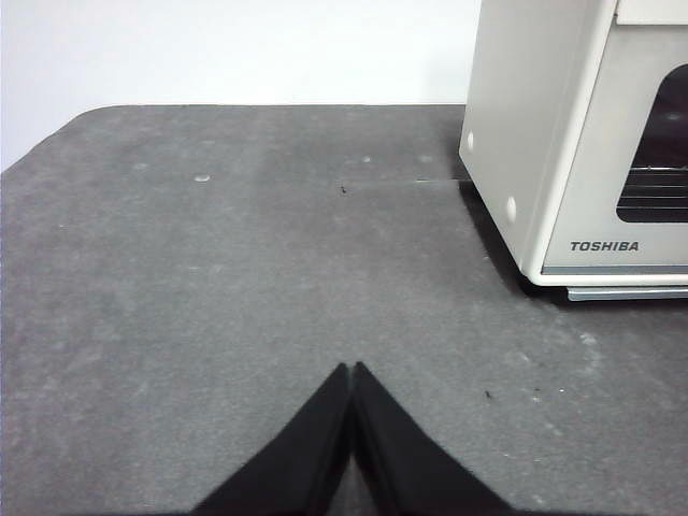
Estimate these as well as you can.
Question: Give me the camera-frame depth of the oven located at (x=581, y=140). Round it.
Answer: around 25 cm

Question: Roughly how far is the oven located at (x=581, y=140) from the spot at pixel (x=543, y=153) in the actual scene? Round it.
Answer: around 3 cm

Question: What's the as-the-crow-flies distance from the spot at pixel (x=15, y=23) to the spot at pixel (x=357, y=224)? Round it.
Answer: around 56 cm

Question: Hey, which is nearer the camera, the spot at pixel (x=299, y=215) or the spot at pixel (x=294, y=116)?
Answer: the spot at pixel (x=299, y=215)

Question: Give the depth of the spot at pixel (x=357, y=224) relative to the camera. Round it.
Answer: around 42 cm

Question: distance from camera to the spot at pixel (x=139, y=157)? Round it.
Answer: around 54 cm

